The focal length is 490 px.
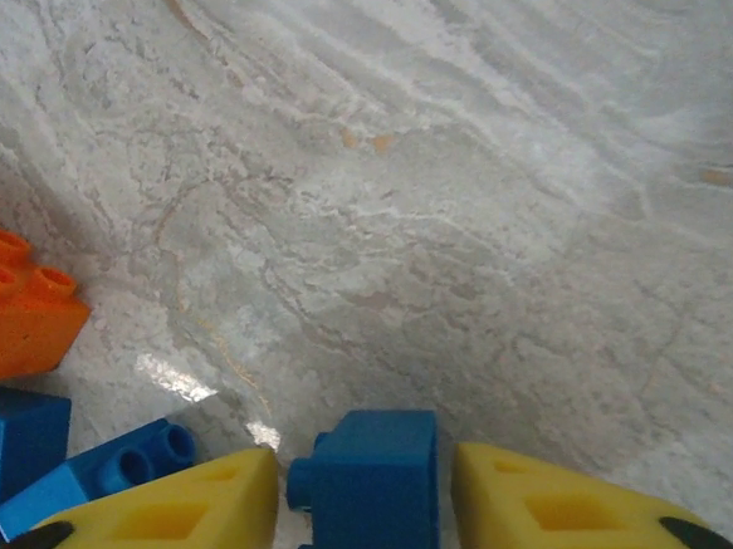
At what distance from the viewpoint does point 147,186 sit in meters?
0.120

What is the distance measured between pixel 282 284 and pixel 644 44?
0.092m

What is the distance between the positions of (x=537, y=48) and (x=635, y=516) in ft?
0.295

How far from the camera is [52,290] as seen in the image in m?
0.111

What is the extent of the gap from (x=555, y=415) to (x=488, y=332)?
0.072 feet

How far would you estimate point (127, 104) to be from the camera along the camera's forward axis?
4.77 inches

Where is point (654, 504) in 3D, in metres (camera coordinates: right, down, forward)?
(0.039, 0.031, 0.066)

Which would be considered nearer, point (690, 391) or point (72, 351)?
point (690, 391)

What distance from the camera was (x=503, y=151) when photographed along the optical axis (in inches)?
4.15

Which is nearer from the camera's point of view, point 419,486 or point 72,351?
point 419,486

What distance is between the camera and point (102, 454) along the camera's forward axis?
9.1 centimetres

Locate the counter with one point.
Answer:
(484, 170)

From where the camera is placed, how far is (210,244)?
0.381 ft

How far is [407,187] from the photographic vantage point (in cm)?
10.9

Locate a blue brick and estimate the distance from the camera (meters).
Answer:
(371, 501), 0.075 meters

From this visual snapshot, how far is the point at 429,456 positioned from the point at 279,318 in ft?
0.163

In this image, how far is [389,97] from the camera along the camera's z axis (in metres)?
0.110

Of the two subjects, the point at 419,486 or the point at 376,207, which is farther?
the point at 376,207

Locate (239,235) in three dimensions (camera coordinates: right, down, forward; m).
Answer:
(-0.030, -0.009, 0.115)
